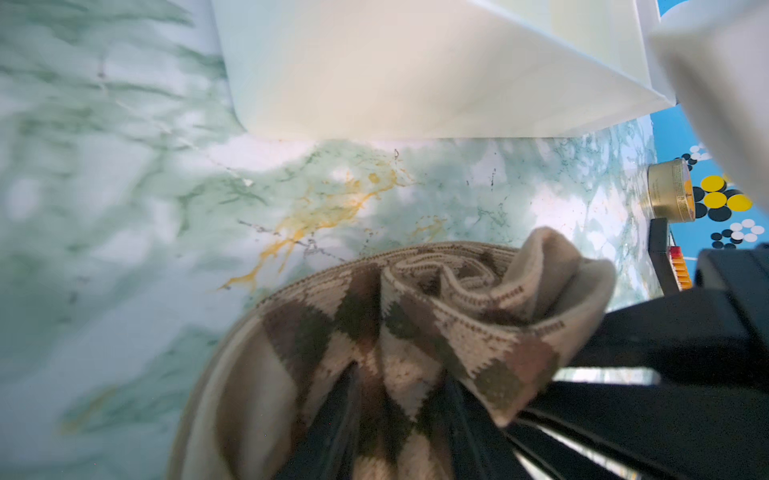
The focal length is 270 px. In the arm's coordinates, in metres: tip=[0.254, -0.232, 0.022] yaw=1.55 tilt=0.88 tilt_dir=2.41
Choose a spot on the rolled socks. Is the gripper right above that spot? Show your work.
Rolled socks: pixel (416, 311)
Where the gripper would land: (398, 377)
Offset right in the image ~ -0.008 m (measured in the arm's xy plane; from this camera angle, the point appears right of the landing spot)
Offset up in the image ~ 0.024 m
Image right, in the arm's axes = (cos(yaw), sin(yaw)) = (cos(1.55), sin(1.55)) = (0.021, 1.000)
Image up, in the arm's axes = (-sin(yaw), cos(yaw)) = (-1.000, 0.021)
Move = offset right * image right + offset up * image up = -0.008 * (0.021, 1.000) + 0.024 * (-1.000, 0.021) = (-0.024, -0.007) m
Goal = tip + move = (0.254, -0.232) + (-0.024, -0.007) = (0.230, -0.239) m
Distance to move = sqrt((-0.024)**2 + (-0.007)**2) = 0.025 m
Lined up (within 0.02 m)? 0.025 >= 0.02, so no
